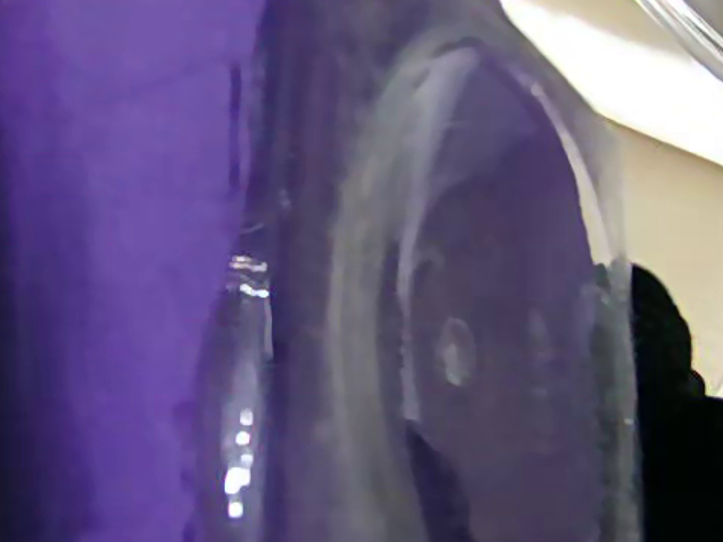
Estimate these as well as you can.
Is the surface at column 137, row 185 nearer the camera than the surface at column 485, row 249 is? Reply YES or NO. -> YES.
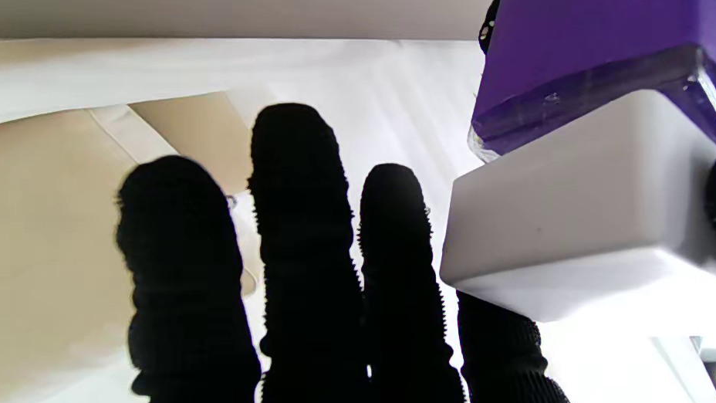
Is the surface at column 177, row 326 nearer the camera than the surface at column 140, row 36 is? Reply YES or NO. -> YES.
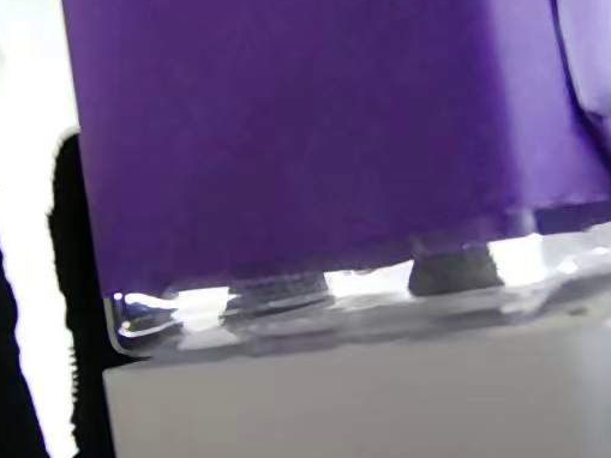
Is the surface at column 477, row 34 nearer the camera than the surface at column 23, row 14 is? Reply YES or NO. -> YES.
